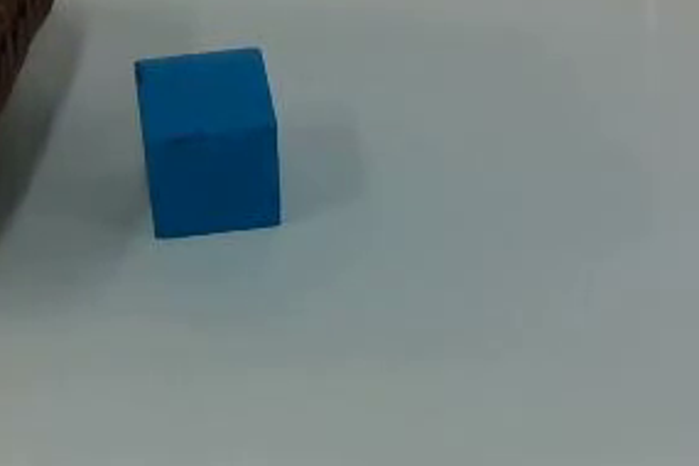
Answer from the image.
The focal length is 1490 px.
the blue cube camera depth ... 54.8 cm
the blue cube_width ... 5.1 cm
